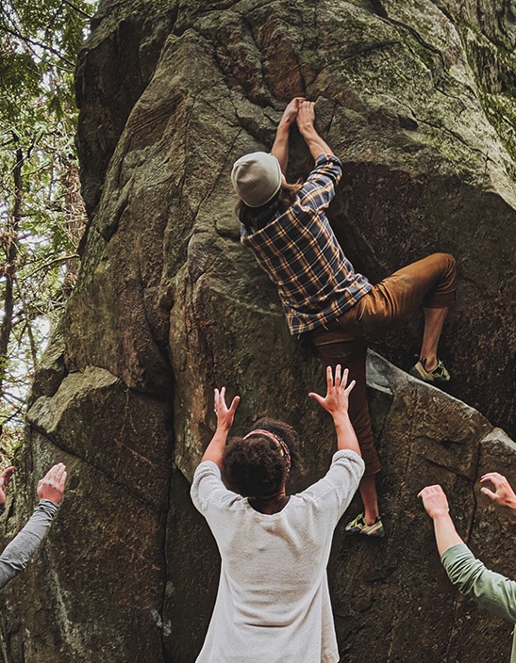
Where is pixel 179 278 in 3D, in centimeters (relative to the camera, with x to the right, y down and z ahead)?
(-63, -43, 645)

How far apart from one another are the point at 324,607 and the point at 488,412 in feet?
7.70

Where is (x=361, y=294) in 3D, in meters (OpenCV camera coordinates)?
(0.71, -0.26, 5.42)

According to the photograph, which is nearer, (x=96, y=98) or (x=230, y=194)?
(x=230, y=194)

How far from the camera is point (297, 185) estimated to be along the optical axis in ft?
18.9

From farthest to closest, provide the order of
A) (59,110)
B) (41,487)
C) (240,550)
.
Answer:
(59,110) > (41,487) > (240,550)

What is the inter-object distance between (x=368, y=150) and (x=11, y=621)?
5170 millimetres

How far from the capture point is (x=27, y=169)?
1426 centimetres

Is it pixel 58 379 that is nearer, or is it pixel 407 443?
pixel 407 443

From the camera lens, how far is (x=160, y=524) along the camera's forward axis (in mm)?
6686

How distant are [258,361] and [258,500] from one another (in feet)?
6.20

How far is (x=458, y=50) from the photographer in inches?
267

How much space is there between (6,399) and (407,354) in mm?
9265

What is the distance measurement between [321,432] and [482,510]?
131cm

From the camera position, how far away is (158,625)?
21.5 ft

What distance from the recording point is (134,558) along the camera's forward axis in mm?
6652

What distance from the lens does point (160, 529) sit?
263 inches

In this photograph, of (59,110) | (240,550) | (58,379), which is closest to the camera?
(240,550)

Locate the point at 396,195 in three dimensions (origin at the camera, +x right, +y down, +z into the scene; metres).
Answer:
(1.06, -1.04, 6.02)

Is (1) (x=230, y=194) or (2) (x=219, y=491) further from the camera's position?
(1) (x=230, y=194)

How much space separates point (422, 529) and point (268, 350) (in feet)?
5.82

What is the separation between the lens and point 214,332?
615 centimetres

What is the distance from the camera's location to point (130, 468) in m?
6.78
